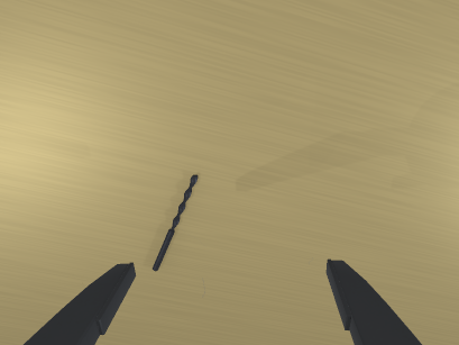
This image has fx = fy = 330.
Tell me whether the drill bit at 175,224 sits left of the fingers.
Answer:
yes
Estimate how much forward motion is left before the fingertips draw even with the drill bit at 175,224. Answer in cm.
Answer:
5.0
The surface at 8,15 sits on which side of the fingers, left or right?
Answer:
left
